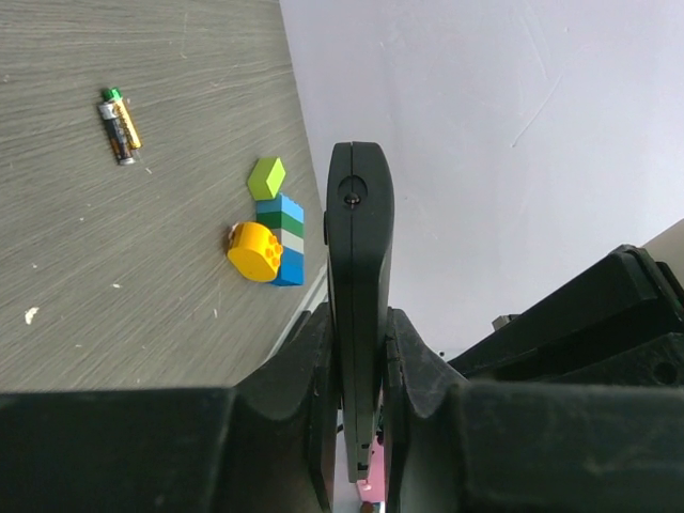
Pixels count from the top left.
**Question:** camera to point [162, 300] distance pls
[cm] Write numbers in words.
**Answer:** thirty-seven centimetres

**Question:** which of point [361, 353] and point [227, 78] does the camera see from farther away
**Answer:** point [227, 78]

**Question:** camera distance: point [161, 40] less than point [341, 109]? Yes or no?
**Answer:** yes

**Question:** Of point [615, 93] and point [228, 210], which lies nearer to the camera?
**Answer:** point [228, 210]

**Question:** how far away is point [341, 109] from point [227, 78]
[cm] Write numbers in words.
**Answer:** twenty-five centimetres

